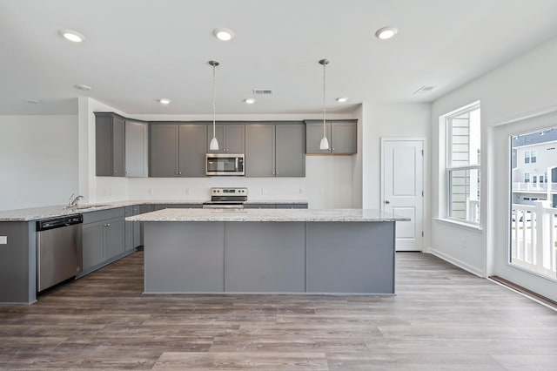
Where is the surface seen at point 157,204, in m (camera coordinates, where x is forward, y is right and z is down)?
(4.97, -2.21, 0.34)

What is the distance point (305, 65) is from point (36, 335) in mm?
3641

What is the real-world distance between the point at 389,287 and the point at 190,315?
2104mm

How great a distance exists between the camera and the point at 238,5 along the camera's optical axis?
2.14 meters

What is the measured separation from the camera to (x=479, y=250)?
11.9 feet

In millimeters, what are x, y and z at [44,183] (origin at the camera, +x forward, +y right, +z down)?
(5520, -4756, -44)

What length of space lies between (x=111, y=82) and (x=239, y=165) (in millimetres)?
2395

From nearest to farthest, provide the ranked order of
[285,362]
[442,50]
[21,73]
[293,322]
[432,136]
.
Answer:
[285,362] → [293,322] → [442,50] → [21,73] → [432,136]

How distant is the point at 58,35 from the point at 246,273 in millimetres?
2974

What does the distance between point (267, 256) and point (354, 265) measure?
0.97 metres

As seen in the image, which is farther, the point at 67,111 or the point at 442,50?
the point at 67,111

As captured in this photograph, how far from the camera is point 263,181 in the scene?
557cm

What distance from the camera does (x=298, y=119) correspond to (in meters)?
5.45

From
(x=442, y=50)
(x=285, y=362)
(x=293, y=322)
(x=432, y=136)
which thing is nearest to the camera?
(x=285, y=362)

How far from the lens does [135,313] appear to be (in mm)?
2574

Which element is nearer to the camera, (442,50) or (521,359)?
(521,359)

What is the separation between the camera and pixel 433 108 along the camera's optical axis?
184 inches

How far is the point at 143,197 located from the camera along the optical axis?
5578 millimetres

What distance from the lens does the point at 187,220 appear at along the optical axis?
2730mm

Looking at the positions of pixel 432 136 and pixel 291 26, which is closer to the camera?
pixel 291 26

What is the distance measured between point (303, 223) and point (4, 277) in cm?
315

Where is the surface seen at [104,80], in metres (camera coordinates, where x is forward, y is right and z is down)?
(3.68, -2.36, -1.42)

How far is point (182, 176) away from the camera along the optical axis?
209 inches
